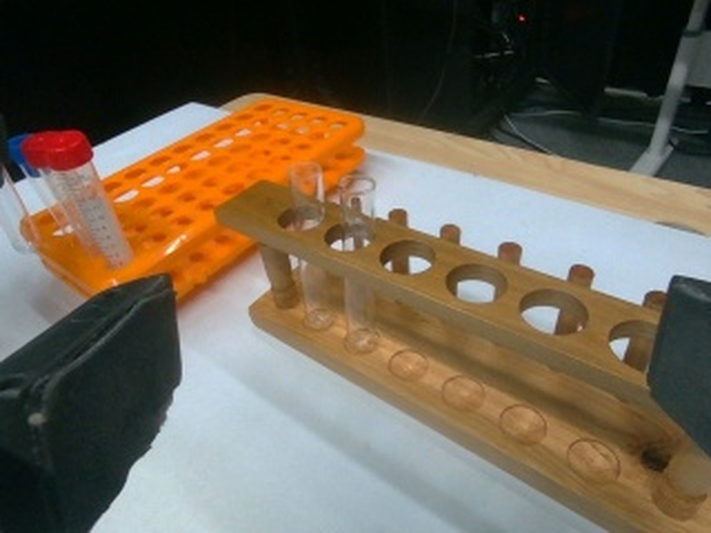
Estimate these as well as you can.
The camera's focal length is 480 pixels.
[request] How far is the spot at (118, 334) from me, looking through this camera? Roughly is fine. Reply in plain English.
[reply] The spot at (118, 334) sits 3 in from the camera.
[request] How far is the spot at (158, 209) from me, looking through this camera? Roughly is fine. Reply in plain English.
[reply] The spot at (158, 209) sits 13 in from the camera.
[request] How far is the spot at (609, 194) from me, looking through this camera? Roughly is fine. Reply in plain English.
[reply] The spot at (609, 194) sits 16 in from the camera.
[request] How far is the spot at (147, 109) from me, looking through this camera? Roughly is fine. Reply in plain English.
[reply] The spot at (147, 109) sits 49 in from the camera.
